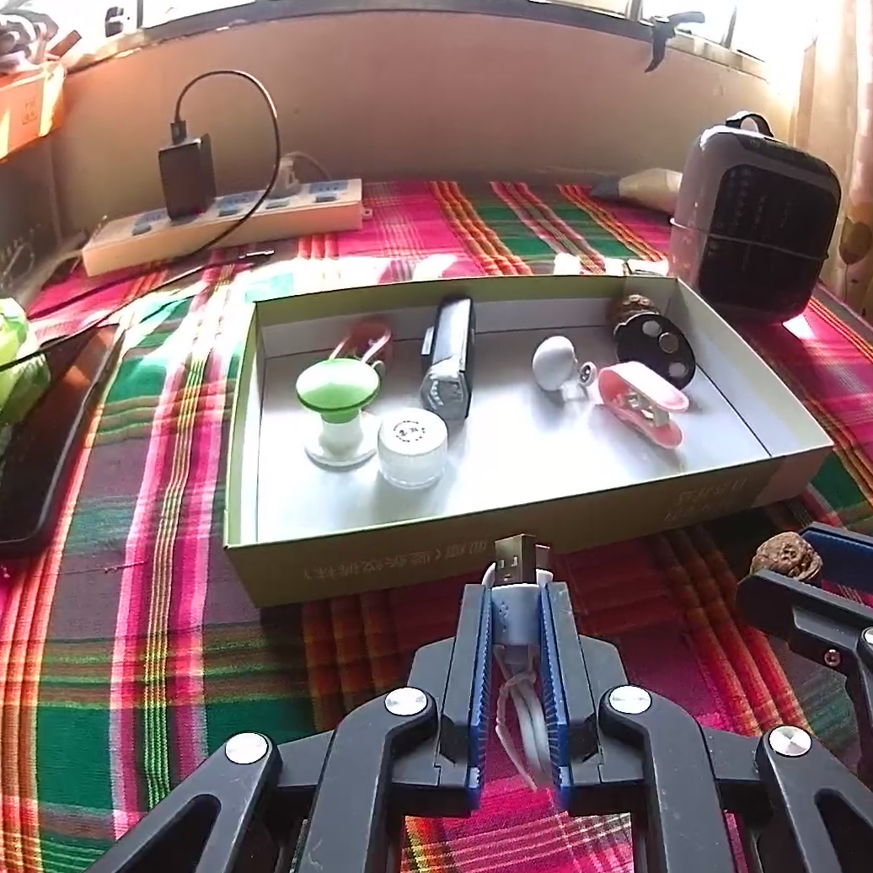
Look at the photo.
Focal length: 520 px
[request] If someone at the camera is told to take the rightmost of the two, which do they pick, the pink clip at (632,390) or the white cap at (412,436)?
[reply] The pink clip
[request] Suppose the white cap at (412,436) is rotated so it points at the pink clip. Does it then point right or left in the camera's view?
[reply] Right
